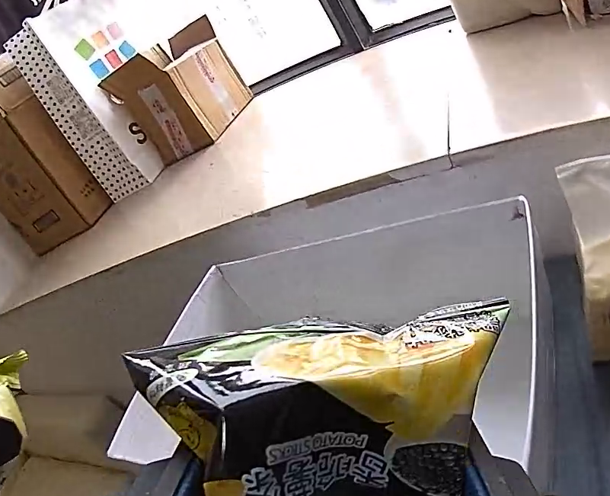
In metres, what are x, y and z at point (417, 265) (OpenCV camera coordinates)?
(0.088, 0.013, 0.358)

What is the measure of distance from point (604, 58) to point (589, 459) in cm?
38.5

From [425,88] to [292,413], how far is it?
0.52 m

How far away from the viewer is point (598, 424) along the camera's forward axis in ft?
0.84

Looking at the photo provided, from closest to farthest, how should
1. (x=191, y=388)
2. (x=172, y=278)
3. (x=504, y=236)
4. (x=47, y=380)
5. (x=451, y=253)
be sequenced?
(x=191, y=388) → (x=504, y=236) → (x=451, y=253) → (x=172, y=278) → (x=47, y=380)

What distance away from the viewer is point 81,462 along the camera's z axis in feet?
3.10

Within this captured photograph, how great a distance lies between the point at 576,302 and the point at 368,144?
25.1cm

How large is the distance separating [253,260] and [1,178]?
713mm

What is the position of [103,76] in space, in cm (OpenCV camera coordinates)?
(-38.3, -33.4, 79.6)

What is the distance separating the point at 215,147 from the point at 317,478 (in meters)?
0.75

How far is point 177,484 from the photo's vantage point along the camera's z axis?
0.08 meters

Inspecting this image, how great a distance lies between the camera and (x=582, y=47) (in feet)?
1.40

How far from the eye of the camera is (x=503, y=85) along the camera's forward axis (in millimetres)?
432

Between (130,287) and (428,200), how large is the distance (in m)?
0.41

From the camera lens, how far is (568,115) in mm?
331

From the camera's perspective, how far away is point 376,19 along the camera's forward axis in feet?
2.79

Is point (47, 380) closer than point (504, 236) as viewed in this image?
No

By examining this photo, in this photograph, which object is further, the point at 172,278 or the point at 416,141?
the point at 172,278

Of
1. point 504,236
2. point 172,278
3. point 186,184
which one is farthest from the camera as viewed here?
point 186,184

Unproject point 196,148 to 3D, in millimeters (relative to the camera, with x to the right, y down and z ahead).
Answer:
(-198, -184, 827)

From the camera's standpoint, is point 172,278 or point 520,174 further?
point 172,278

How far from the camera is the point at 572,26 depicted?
0.49 metres

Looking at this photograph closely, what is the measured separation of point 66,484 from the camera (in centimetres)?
91.4
